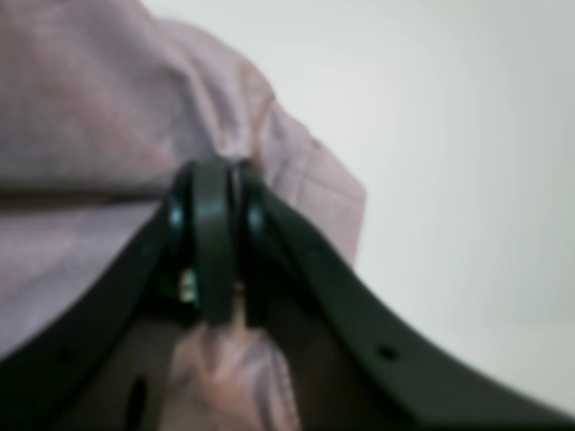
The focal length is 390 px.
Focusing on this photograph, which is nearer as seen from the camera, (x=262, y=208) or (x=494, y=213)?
(x=262, y=208)

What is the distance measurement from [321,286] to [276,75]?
2.86 inches

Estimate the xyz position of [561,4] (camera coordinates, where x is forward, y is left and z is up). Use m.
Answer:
(0.160, -0.100, 0.078)

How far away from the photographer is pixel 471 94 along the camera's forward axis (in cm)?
14.8

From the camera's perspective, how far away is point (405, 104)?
138mm

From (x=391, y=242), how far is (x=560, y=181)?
0.257ft

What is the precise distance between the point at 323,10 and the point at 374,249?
0.079m

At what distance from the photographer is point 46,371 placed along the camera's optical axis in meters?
0.050

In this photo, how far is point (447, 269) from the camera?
0.151 m

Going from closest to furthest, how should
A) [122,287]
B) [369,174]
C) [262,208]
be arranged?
1. [122,287]
2. [262,208]
3. [369,174]

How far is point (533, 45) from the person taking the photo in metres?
0.157

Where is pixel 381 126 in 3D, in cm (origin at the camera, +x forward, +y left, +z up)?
(13.5, -3.0, 2.9)

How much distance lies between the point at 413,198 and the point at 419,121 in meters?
0.026

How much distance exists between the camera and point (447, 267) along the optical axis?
0.151 m

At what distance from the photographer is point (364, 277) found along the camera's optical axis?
0.138 metres

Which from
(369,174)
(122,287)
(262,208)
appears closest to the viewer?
(122,287)

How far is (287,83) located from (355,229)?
0.052 meters

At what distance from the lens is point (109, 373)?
0.185 feet

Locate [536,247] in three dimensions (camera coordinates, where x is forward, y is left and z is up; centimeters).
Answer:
(16.7, -9.6, -1.3)

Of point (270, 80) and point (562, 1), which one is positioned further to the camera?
point (562, 1)

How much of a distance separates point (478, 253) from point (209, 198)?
0.111m

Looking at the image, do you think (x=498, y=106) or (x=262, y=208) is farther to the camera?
(x=498, y=106)

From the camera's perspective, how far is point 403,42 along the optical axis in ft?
0.445
